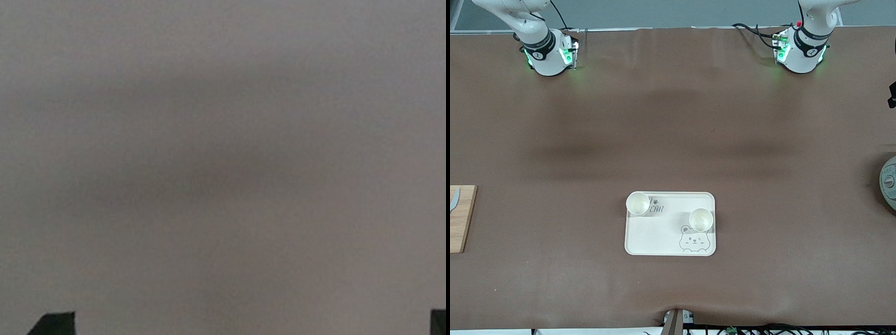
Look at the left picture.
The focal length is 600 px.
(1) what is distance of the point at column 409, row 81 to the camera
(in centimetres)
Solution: about 57.7 cm
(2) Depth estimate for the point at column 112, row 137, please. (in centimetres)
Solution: about 64.4 cm
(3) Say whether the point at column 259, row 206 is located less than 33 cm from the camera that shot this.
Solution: no
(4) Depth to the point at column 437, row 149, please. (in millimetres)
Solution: about 593 mm
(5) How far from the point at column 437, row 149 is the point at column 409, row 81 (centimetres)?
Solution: about 7.7 cm
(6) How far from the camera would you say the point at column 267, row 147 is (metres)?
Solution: about 0.621 m
